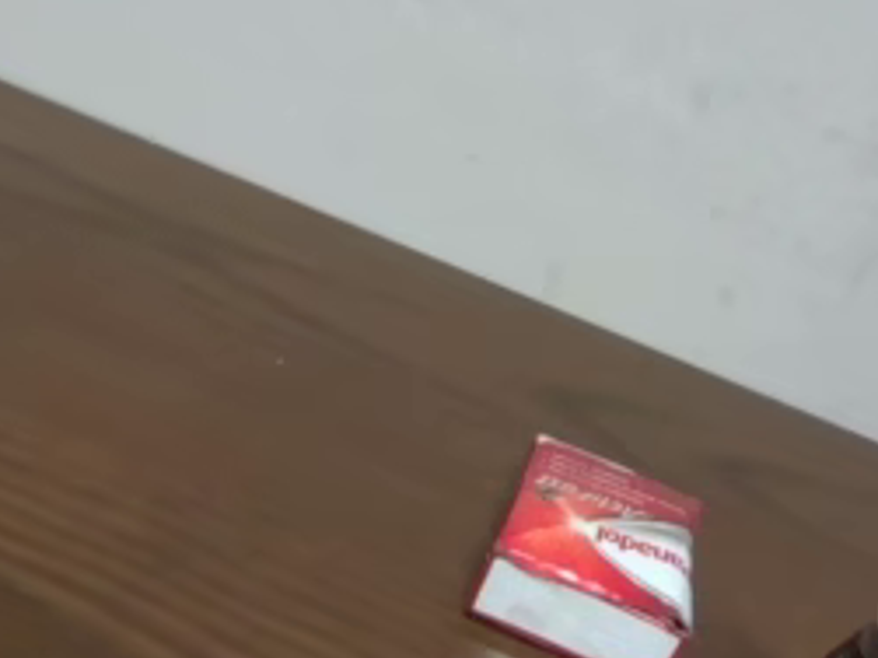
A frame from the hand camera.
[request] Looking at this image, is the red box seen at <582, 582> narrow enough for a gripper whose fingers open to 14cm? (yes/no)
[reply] yes
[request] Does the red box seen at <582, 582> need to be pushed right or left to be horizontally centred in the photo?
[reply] left
